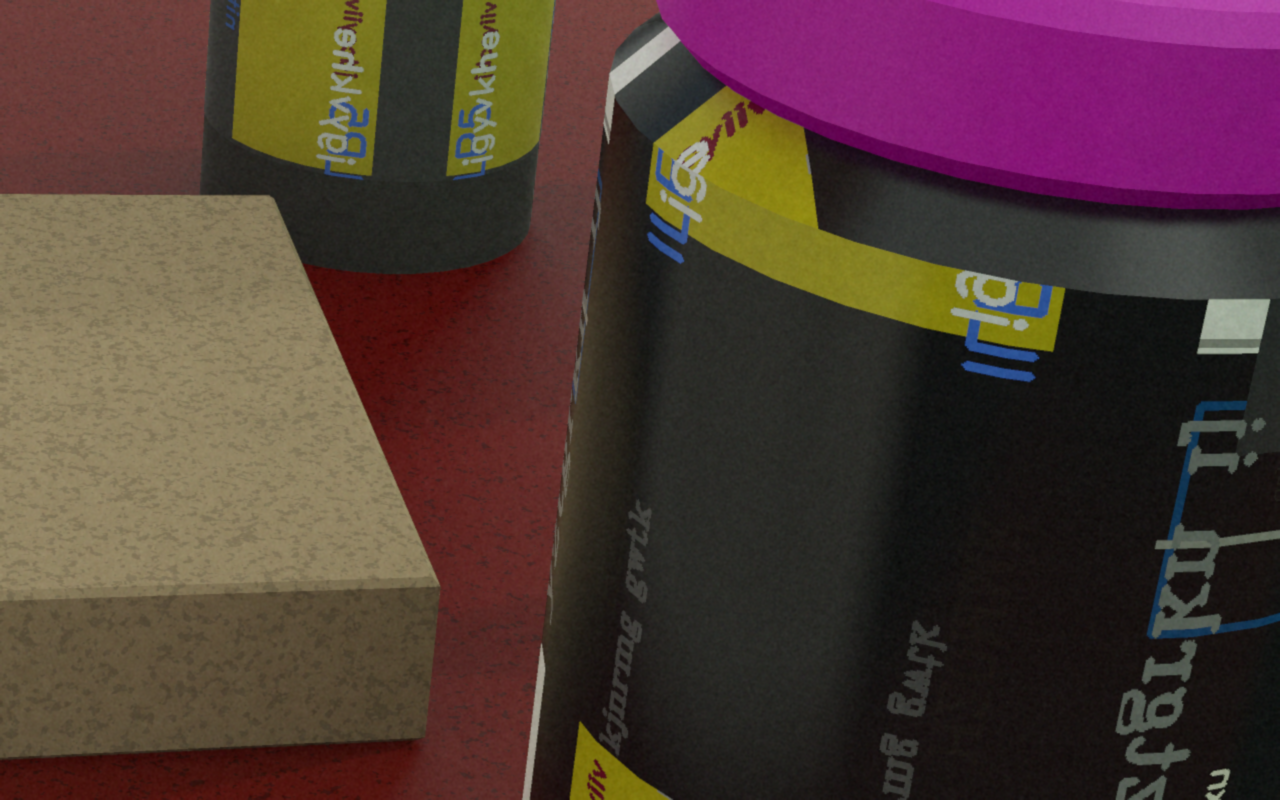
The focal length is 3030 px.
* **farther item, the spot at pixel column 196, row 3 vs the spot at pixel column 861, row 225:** spot at pixel column 196, row 3
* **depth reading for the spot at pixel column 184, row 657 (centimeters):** 32.6
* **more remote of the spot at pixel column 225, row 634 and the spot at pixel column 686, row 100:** spot at pixel column 225, row 634
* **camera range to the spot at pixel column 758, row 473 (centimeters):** 23.0
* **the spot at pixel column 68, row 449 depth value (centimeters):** 34.8
